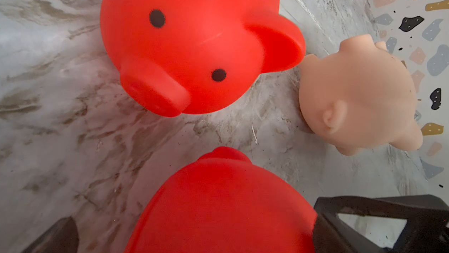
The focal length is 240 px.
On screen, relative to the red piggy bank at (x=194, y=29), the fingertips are lower.
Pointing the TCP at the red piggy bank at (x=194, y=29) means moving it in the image up.
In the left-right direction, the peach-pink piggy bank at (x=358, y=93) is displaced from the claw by 14.8 centimeters right.
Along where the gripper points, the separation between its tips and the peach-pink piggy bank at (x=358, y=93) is 13.2 centimeters.
